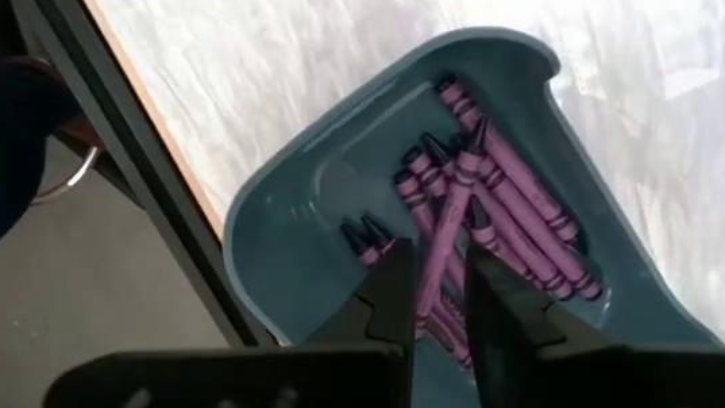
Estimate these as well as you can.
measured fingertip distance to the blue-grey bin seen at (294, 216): 76 millimetres
